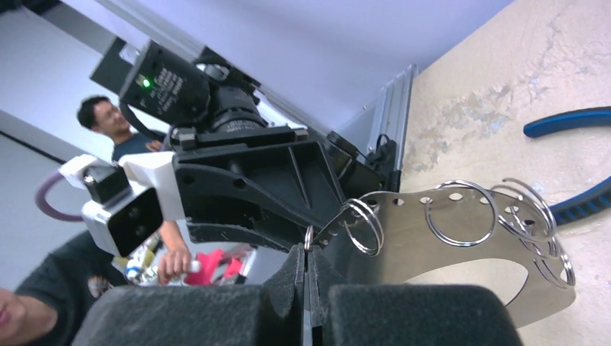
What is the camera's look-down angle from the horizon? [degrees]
18 deg
